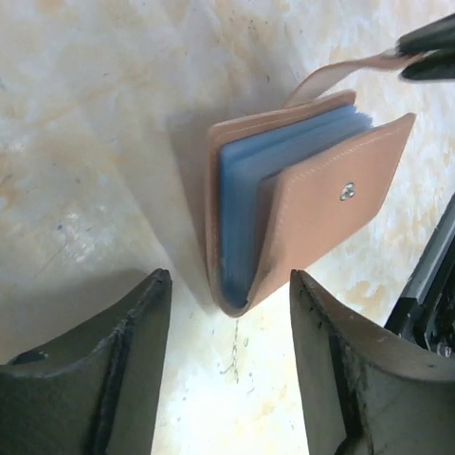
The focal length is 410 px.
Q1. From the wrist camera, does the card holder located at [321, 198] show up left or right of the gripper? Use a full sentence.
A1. Relative to my fingers, the card holder located at [321, 198] is on my right.

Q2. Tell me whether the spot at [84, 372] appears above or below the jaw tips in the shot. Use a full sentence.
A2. The spot at [84, 372] appears below the jaw tips in the shot.

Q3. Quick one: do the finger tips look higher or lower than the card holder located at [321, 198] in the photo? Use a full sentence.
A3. The finger tips are lower in the photo.

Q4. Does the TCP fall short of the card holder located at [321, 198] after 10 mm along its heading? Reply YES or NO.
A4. YES

